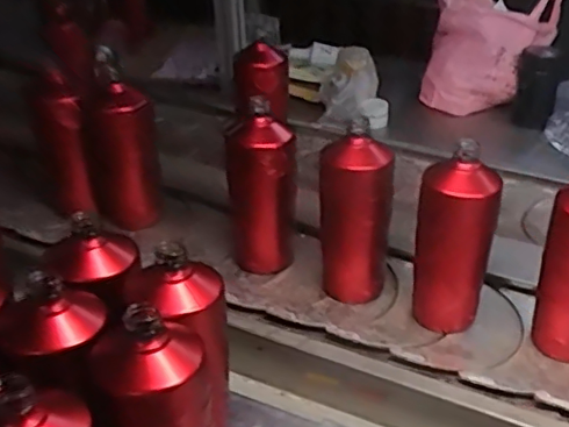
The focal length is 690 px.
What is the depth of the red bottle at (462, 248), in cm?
74.7
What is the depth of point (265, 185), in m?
0.801
